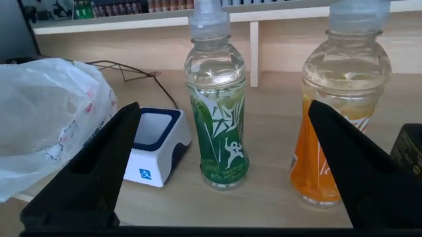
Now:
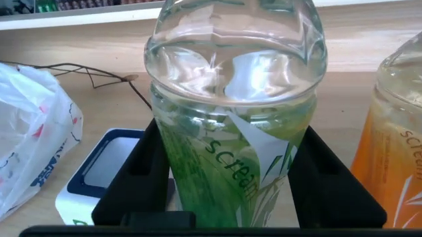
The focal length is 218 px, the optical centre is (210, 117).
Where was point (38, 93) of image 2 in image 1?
[86, 82]
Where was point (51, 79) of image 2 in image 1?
[97, 72]
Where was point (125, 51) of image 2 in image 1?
[151, 51]
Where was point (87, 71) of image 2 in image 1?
[119, 67]
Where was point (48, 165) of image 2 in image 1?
[94, 133]
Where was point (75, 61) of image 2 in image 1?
[110, 58]
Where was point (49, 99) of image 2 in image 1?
[94, 86]
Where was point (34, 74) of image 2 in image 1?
[84, 67]
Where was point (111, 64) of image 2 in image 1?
[139, 62]
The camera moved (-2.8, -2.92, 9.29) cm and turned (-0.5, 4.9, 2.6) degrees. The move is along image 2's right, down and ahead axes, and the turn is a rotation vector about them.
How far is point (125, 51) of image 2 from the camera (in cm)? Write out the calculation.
In image 1: (151, 51)
Lens distortion: small
Corrected for the turn = (151, 51) rotated by (0.5, -4.9, -2.6) degrees = (127, 50)
Parallax in x = 127 − 125 = 2 px, too small to triangulate
Estimated depth ≈ 61.7 cm
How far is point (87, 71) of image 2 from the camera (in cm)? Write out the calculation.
In image 1: (119, 67)
Lens distortion: small
Corrected for the turn = (119, 67) rotated by (0.5, -4.9, -2.6) degrees = (94, 68)
Parallax in x = 94 − 87 = 7 px, too small to triangulate
Estimated depth ≈ 66.8 cm
